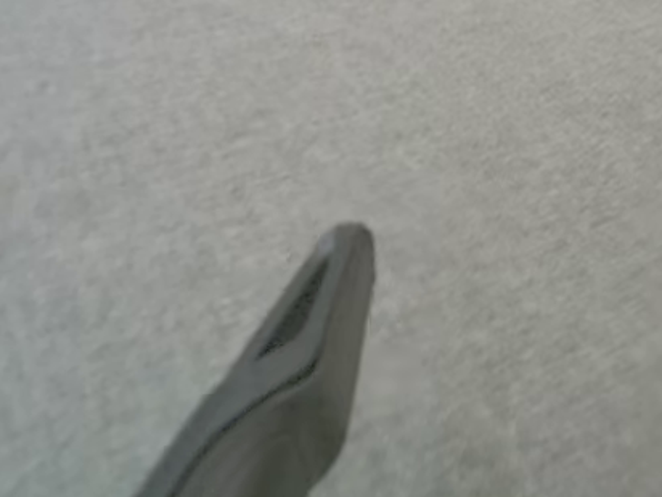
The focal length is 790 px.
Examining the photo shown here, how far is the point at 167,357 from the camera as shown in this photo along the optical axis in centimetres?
12.9

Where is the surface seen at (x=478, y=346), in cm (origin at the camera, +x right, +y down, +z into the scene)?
(2.3, 1.6, 12.5)

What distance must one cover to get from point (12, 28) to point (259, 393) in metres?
0.155

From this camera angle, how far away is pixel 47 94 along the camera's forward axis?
7.15 inches

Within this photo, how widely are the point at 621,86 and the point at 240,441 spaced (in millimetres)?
130

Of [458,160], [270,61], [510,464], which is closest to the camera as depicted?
[510,464]

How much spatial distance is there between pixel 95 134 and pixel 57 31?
46 millimetres

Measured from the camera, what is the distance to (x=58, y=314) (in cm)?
13.7

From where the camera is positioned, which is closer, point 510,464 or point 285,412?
point 285,412

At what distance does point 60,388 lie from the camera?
127mm

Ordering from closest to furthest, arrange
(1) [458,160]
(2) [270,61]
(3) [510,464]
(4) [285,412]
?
(4) [285,412]
(3) [510,464]
(1) [458,160]
(2) [270,61]

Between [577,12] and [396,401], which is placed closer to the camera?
[396,401]

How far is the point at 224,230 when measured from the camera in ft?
0.483

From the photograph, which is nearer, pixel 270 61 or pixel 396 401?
pixel 396 401

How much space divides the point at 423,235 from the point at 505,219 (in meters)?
0.016

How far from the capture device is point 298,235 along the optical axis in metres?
0.145

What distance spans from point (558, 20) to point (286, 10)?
6.9 cm

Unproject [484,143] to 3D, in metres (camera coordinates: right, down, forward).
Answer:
(0.031, -0.021, 0.158)

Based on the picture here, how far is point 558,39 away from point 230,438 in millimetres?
142

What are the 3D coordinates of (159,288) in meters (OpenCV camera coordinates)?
(-0.027, 0.006, 0.139)

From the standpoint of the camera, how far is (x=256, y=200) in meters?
0.152

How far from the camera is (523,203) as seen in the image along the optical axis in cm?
14.5

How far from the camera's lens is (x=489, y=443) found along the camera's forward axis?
113 mm
